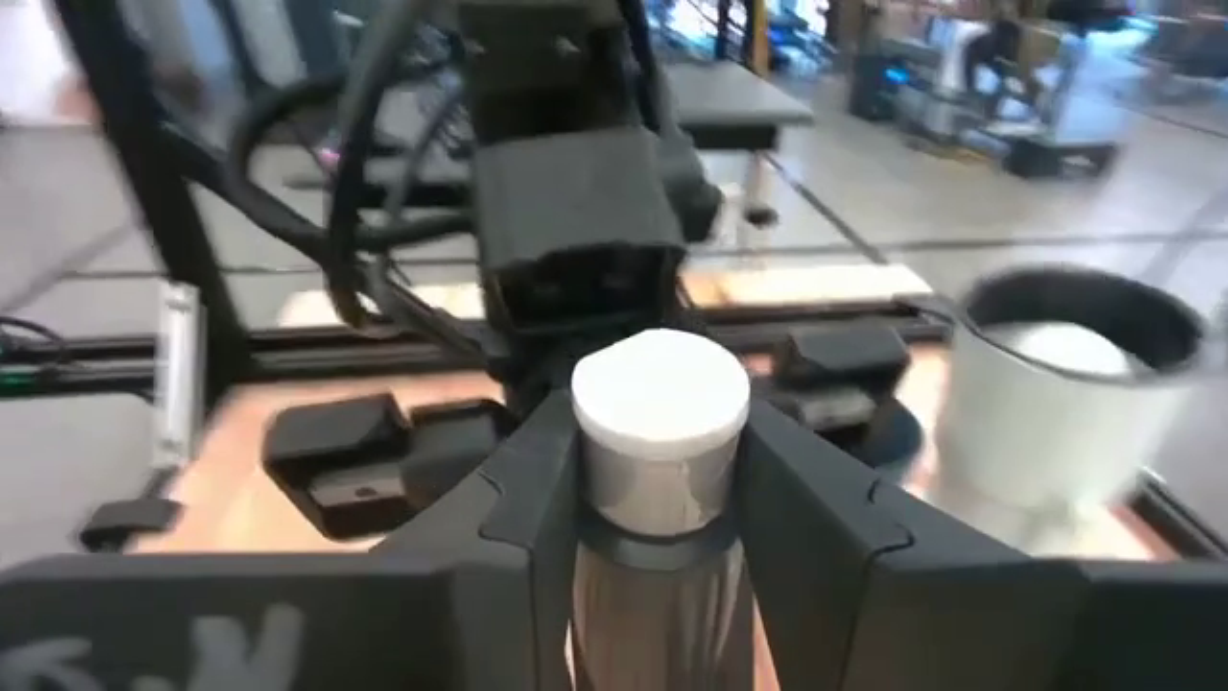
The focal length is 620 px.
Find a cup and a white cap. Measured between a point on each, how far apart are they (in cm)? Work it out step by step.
Cup: at (1077, 342), depth ~ 30.8 cm
White cap: at (662, 384), depth ~ 9.5 cm
Difference in the image plane ~ 22.6 cm
Depth difference = 30.8 - 9.5 = 21.3 cm
Distance = sqrt(difference in the image plane**2 + depth difference**2) = sqrt(22.6**2 + 21.3**2) = 31.1 cm
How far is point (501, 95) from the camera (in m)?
0.183
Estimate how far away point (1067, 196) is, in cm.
341.4
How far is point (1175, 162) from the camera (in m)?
3.825
